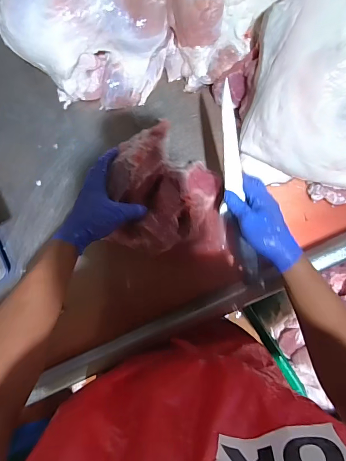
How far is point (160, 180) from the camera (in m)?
0.489
